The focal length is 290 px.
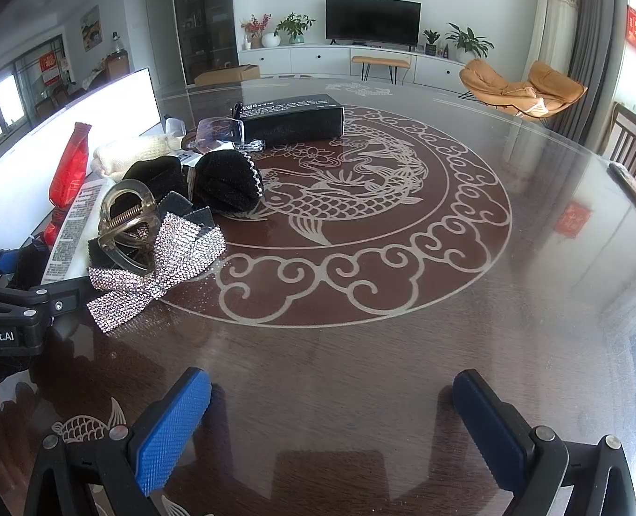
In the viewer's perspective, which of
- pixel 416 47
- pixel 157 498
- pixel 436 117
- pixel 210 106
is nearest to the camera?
pixel 157 498

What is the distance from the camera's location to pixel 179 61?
104.31 inches

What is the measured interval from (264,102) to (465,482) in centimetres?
32.4

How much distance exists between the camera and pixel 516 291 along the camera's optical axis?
0.14 meters

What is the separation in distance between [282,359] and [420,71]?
8.838 ft

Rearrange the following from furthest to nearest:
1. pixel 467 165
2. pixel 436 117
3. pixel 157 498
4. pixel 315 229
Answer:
pixel 436 117, pixel 467 165, pixel 315 229, pixel 157 498

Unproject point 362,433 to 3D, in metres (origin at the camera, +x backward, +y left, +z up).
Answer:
(-0.093, -0.016, -0.066)

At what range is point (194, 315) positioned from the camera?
132 millimetres

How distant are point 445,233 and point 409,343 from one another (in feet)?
0.27

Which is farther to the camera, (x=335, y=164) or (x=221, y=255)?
(x=335, y=164)

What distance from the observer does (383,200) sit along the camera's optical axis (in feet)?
0.62

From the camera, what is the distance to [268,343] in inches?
4.77

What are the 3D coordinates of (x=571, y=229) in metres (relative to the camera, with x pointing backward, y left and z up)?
(-0.176, -0.216, 0.032)

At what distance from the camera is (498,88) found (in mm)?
1416

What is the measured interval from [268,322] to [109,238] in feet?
0.29

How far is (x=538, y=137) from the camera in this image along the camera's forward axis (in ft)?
1.10

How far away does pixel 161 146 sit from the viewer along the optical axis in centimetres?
23.1

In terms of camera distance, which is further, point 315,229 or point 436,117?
point 436,117

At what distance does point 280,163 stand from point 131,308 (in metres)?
0.16

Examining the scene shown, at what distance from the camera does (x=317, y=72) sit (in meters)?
2.36

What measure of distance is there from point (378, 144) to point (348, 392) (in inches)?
8.79

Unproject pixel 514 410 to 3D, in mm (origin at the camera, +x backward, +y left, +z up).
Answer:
(-64, -61, -45)

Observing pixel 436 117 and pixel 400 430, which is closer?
pixel 400 430
